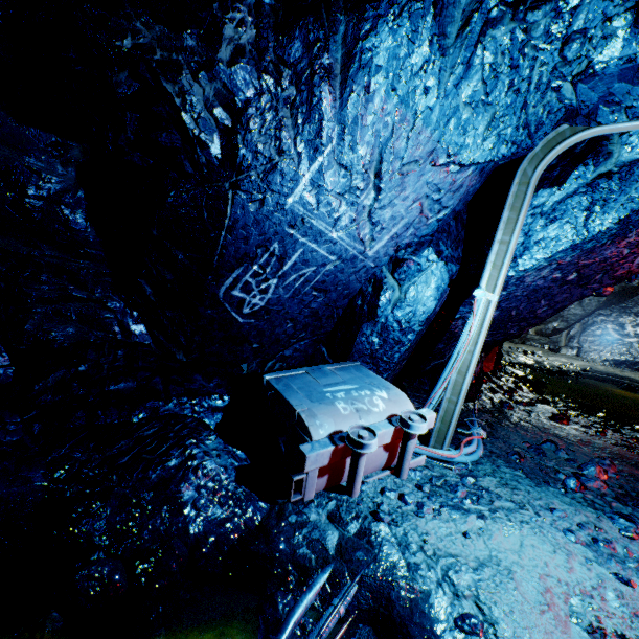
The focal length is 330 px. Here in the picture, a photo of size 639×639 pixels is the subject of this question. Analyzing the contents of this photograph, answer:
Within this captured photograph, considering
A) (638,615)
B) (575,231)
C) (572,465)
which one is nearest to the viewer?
(638,615)

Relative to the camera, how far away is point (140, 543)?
7.20 feet

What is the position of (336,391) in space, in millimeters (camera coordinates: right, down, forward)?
(180, 754, 3499)

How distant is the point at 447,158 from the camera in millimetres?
3125

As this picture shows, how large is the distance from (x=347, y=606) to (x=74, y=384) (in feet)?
9.41

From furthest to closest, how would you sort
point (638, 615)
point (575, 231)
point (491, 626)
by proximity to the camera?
point (575, 231) → point (638, 615) → point (491, 626)

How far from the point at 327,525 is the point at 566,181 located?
3.92 meters

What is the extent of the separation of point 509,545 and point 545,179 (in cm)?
349

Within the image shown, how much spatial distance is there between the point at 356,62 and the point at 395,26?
32 cm

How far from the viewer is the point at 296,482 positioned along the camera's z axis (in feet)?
9.42

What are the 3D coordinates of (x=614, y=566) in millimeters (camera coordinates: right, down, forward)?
(2320, 1939, 2602)

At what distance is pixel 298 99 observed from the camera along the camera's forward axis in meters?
2.40

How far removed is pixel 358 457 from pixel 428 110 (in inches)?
116

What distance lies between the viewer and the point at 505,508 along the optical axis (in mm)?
3120

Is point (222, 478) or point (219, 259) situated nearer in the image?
point (222, 478)

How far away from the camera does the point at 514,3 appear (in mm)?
2243

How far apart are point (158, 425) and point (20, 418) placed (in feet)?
3.10

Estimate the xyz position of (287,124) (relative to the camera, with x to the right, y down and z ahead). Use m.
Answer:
(-0.24, -1.45, 2.49)

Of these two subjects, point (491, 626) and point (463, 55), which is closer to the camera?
point (491, 626)

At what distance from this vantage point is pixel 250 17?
209 centimetres

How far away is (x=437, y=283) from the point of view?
3.99 metres

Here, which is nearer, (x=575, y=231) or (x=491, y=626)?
(x=491, y=626)

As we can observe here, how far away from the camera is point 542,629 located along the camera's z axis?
80.0 inches
